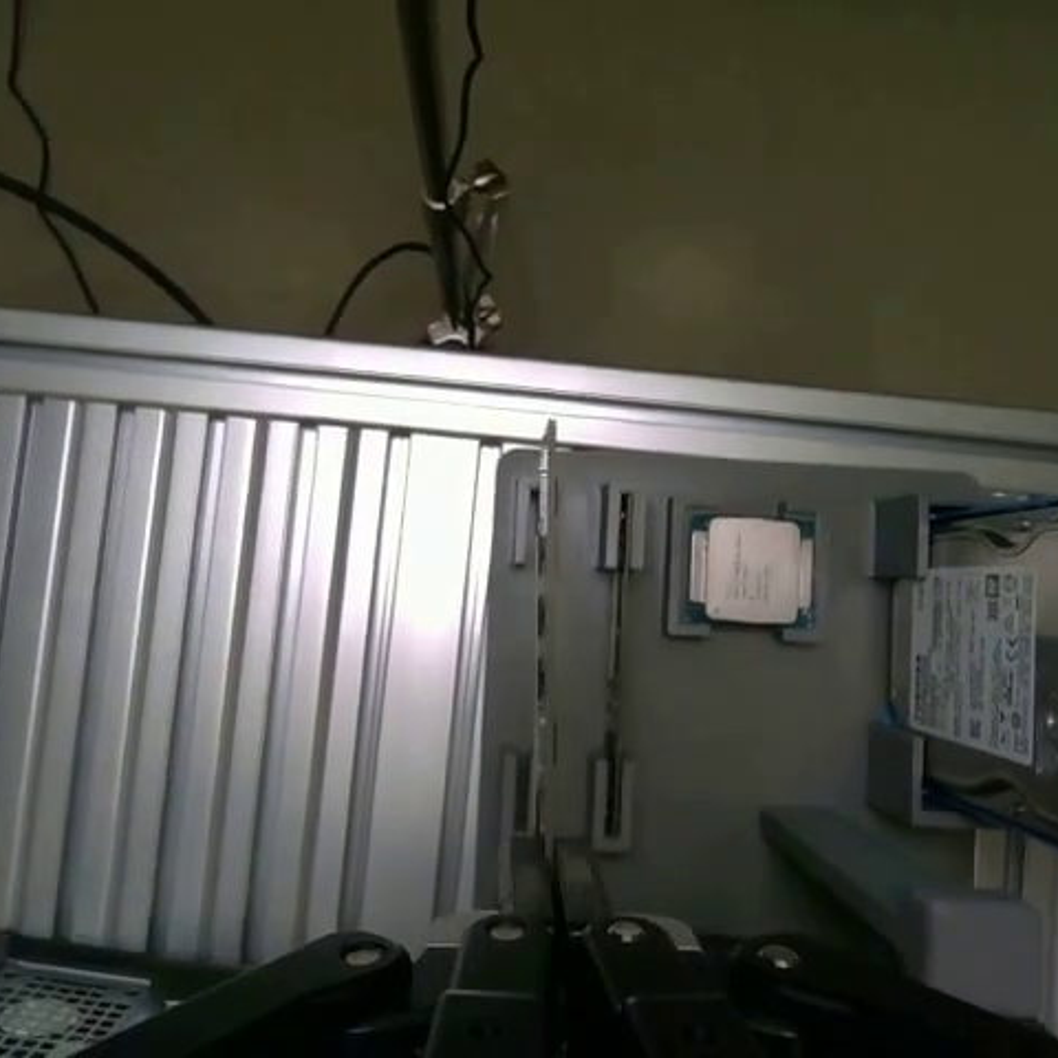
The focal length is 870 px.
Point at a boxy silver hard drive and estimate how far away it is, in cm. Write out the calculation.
Position in the image: (1019, 662)
Edge pixels: (1039, 510), (1039, 834)
Size in pixels = 834 - 510 = 324 px
True size ≈ 9.9 cm
Distance from the camera = focal length · true size / size in pixels = 870 · 9.9 / 324 = 26.6 cm
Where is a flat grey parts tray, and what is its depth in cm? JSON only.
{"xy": [768, 748], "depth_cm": 35.8}
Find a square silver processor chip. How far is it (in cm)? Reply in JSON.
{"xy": [746, 569], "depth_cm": 35.0}
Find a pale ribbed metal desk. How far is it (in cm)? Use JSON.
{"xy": [197, 662], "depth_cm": 37.2}
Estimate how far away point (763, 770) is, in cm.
35.7
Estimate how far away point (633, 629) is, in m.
0.362
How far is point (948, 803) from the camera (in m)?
0.314
